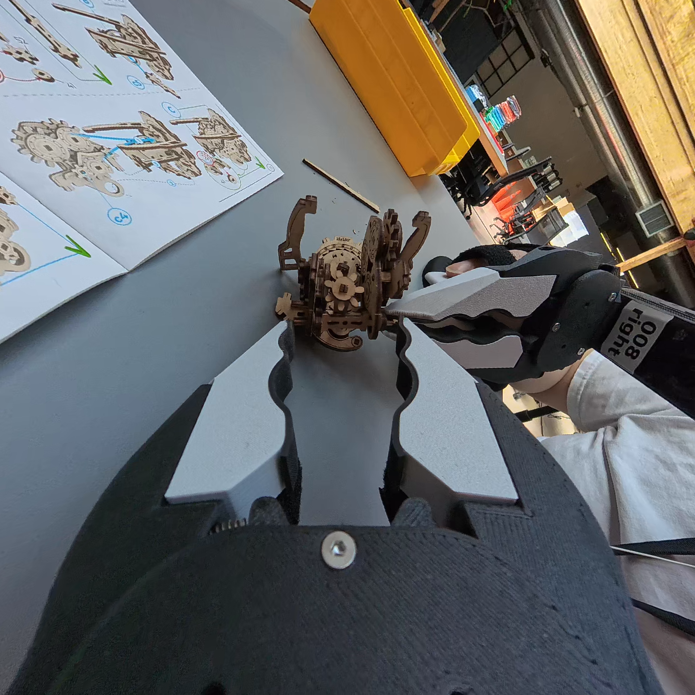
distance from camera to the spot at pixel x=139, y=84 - 6.4 in
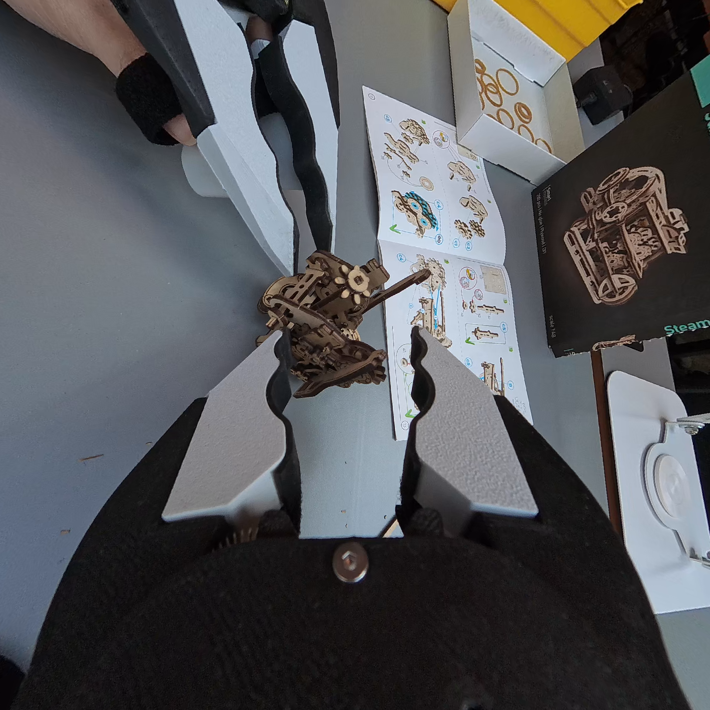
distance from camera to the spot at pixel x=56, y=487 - 5.1 in
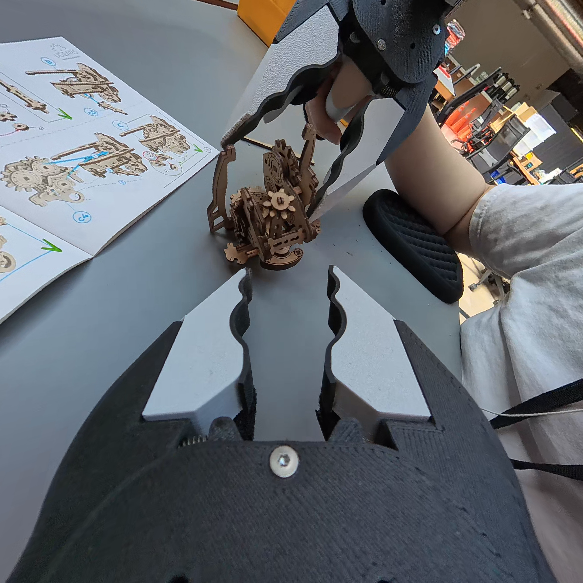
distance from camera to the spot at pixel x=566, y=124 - 158.5 in
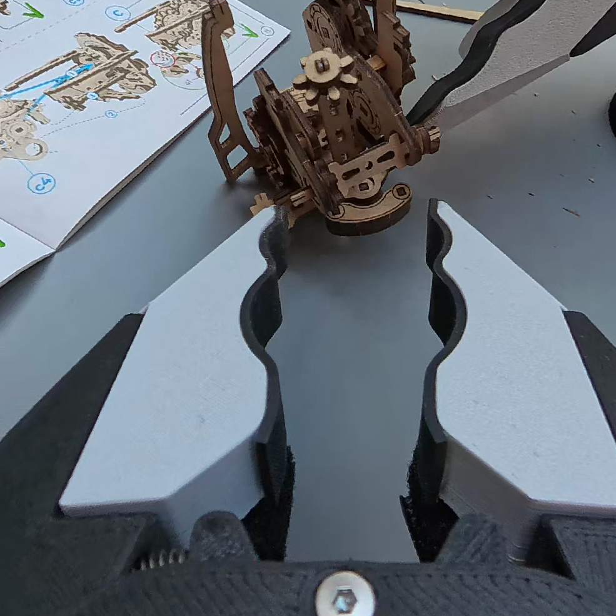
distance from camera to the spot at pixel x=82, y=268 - 6.6 in
